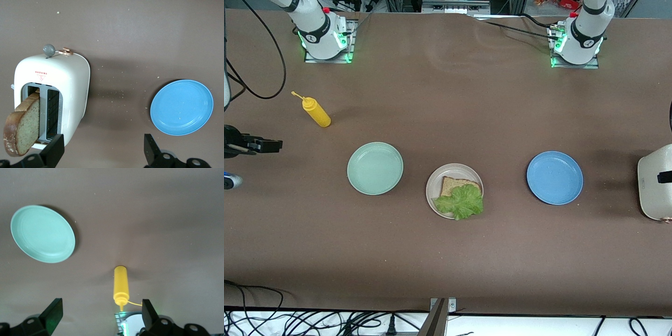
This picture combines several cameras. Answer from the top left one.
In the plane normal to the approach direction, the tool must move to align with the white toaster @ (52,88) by 11.3 cm to the left and 4.7 cm up.
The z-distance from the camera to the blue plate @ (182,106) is 44.8 cm.
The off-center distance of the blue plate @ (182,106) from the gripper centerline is 23.9 cm to the right.
